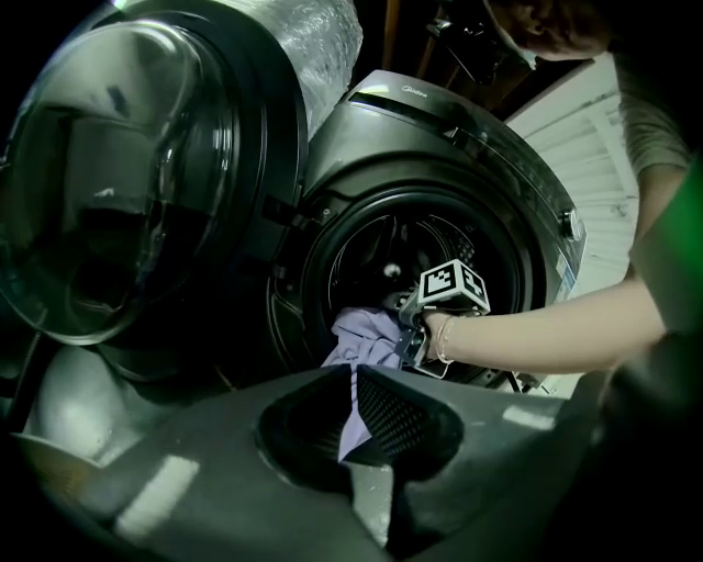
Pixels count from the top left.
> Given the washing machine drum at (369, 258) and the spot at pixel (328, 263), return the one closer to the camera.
The spot at pixel (328, 263).
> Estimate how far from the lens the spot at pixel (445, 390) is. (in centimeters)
~5.8 centimeters.
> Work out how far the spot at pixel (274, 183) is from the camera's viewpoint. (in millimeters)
~159 millimeters.
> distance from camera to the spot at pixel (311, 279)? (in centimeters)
~26.2 centimeters.
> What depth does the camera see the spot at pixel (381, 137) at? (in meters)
~0.192 meters.
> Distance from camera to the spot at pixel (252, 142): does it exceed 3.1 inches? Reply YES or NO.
YES.
